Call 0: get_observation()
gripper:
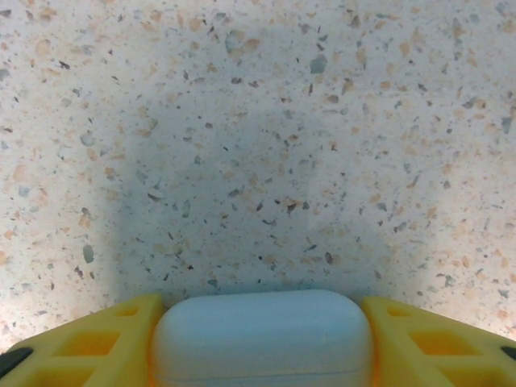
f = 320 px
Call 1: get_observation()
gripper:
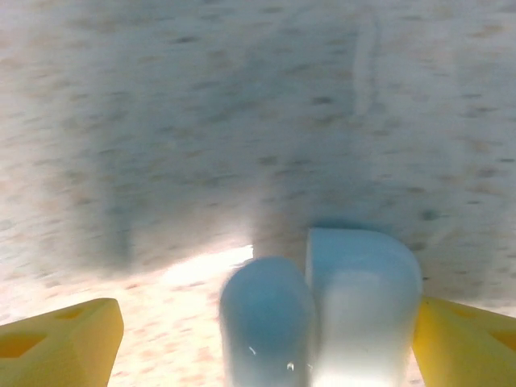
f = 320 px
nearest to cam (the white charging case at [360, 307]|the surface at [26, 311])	the white charging case at [360, 307]
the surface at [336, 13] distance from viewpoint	0.073 meters
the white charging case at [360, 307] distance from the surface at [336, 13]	0.075 meters
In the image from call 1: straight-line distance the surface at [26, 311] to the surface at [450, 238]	0.150 meters
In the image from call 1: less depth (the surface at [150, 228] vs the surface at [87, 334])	the surface at [87, 334]
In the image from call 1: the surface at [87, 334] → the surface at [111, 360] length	0.017 meters
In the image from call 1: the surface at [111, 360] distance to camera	0.088 meters
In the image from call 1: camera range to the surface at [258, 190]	0.091 meters
